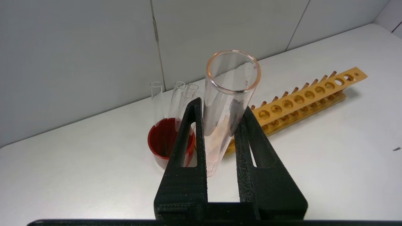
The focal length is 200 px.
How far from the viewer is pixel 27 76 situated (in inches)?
13.54

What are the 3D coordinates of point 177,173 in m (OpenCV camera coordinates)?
(-0.009, 0.025, 0.080)

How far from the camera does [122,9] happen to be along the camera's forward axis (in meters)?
0.326

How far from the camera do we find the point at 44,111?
41.1 cm

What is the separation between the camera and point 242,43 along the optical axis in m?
0.512

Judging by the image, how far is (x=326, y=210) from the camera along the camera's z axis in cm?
37.6

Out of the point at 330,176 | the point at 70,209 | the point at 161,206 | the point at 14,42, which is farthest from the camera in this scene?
the point at 330,176

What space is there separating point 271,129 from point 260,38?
0.241 m

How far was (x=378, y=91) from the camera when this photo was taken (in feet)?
1.786

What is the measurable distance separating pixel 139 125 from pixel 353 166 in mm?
474

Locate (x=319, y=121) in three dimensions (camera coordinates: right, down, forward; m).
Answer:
(0.293, 0.024, 0.488)

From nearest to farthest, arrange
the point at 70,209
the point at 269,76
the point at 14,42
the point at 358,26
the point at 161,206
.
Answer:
the point at 161,206 < the point at 14,42 < the point at 70,209 < the point at 269,76 < the point at 358,26

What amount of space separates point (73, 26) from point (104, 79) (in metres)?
0.123

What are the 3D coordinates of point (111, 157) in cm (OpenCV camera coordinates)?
(-18.4, 9.6, 42.6)

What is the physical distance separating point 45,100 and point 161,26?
26.9cm

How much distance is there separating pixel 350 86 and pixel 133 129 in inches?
23.04

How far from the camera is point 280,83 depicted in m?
0.551

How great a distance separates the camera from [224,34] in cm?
46.3

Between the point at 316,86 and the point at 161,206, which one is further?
the point at 316,86

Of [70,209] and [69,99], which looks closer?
[70,209]

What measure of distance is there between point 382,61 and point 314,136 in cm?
38.9

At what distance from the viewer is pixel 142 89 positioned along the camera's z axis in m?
0.485

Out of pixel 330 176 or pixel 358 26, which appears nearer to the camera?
pixel 330 176
